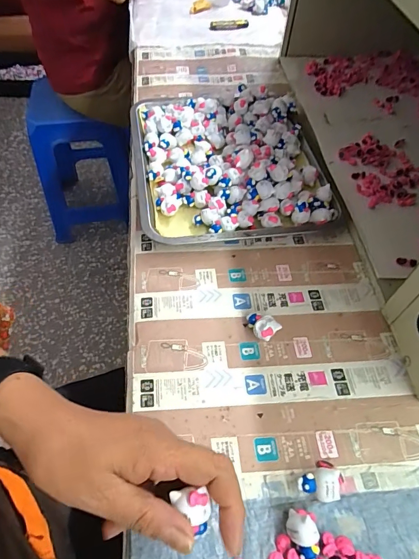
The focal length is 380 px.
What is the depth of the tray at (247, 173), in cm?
54.6
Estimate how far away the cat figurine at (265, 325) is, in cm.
39.9
